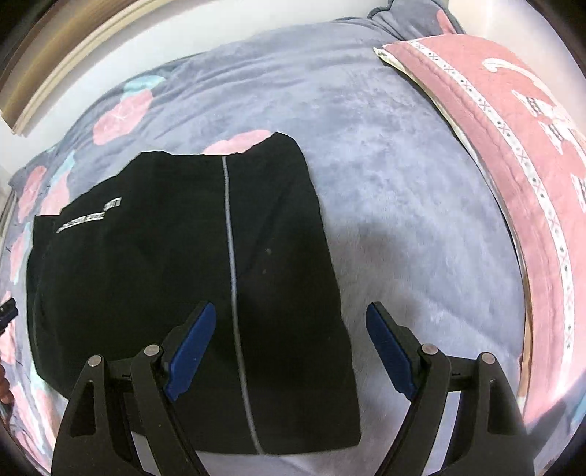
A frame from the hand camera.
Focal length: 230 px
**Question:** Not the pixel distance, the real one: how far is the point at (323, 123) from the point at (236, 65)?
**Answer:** 12.0 in or so.

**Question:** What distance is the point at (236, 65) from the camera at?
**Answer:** The camera is 15.1 in from the point at (236, 65).

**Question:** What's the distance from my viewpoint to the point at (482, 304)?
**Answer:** The point at (482, 304) sits about 7.3 in away.

